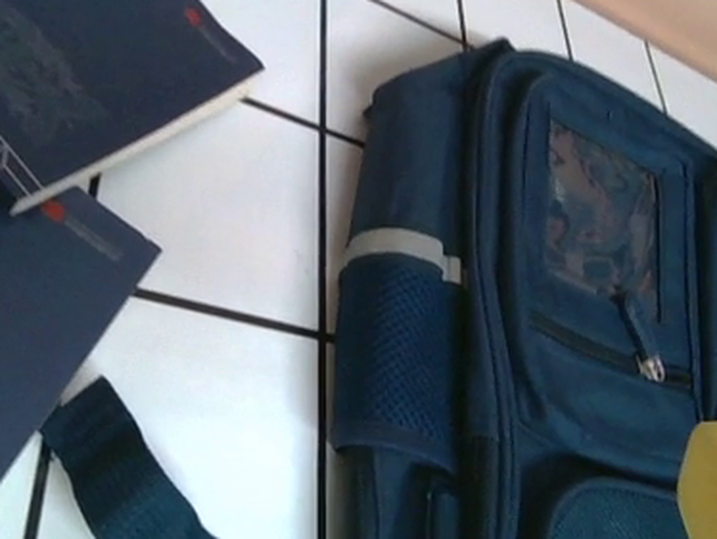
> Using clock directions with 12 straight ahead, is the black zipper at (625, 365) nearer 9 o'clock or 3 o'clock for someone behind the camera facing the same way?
3 o'clock
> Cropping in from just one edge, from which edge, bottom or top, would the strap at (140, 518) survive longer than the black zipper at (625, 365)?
top
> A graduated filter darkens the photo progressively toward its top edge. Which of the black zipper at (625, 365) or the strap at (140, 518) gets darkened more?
the black zipper
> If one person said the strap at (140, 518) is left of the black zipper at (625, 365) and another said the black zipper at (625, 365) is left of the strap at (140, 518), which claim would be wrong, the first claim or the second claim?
the second claim
